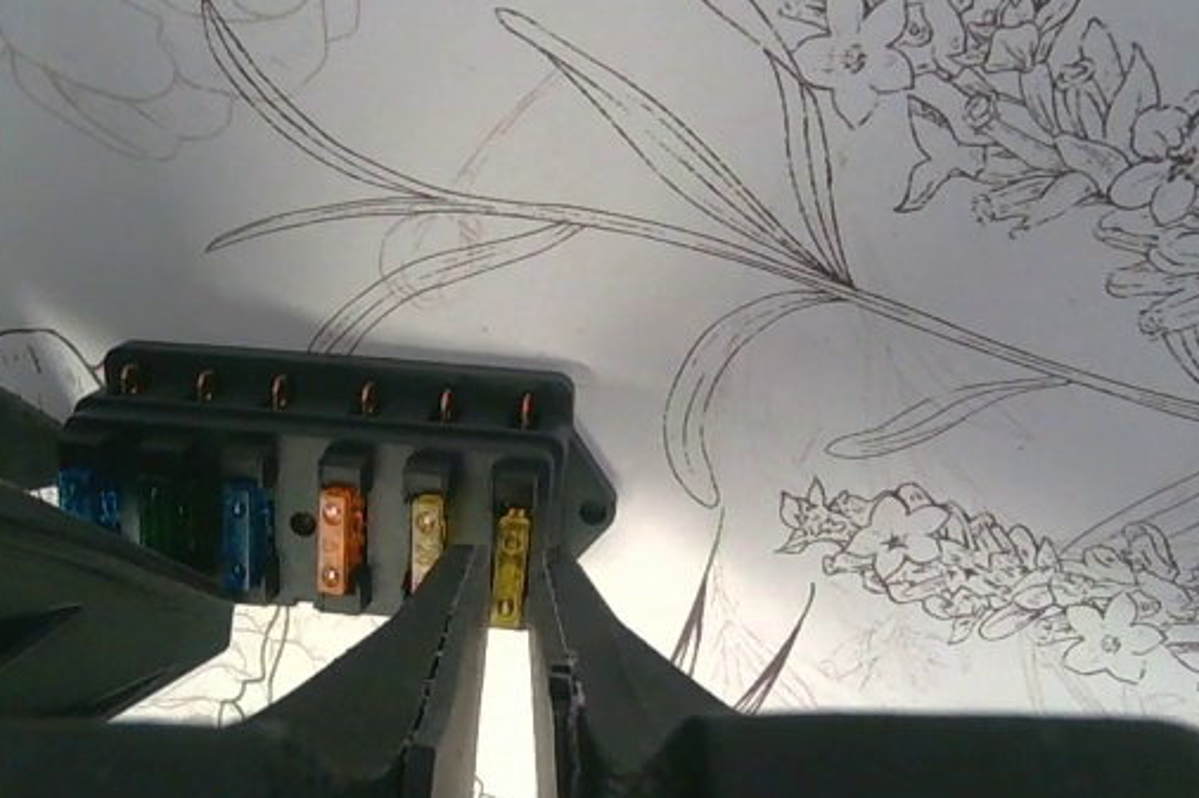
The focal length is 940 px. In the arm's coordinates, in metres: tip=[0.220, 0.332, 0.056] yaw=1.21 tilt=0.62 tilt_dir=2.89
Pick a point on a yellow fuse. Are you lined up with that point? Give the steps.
Yellow fuse: at (510, 555)
Where the gripper would land if lowered vertically: (498, 529)
Gap right in the image: about 0.002 m
Gap up in the image: about -0.005 m
Image right, in the arm's axes = (cos(yaw), sin(yaw)) = (cos(1.21), sin(1.21)) = (0.353, 0.936)
Image up, in the arm's axes = (-sin(yaw), cos(yaw)) = (-0.936, 0.353)
Move = gap right * image right + gap up * image up = 0.002 * (0.353, 0.936) + (-0.005) * (-0.936, 0.353) = (0.005, 0.000) m
Target = tip + move = (0.220, 0.332) + (0.005, 0.000) = (0.225, 0.332) m
Distance to move = sqrt(0.005^2 + 0.000^2) = 0.005 m
Lined up (within 0.02 m)? 0.005 < 0.02, so yes
